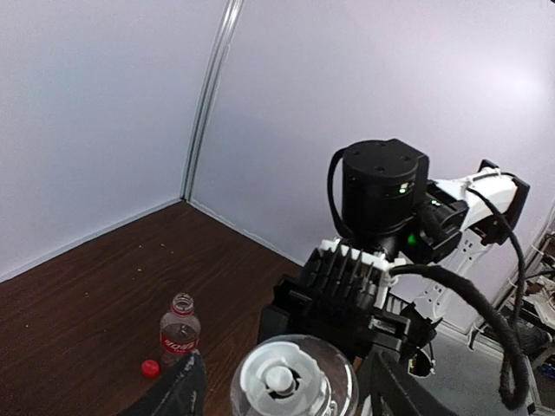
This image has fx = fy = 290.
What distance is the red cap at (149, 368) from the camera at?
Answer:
38.7 cm
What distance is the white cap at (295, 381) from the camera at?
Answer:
9.0 cm
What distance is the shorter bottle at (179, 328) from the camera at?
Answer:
36.8 cm
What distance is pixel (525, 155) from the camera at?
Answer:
52.4 cm
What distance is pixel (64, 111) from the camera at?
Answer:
43.2 cm
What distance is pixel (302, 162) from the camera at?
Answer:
76.8 cm
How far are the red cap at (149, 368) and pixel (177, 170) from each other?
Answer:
62.6 cm
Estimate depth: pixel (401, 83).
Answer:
60.5 cm
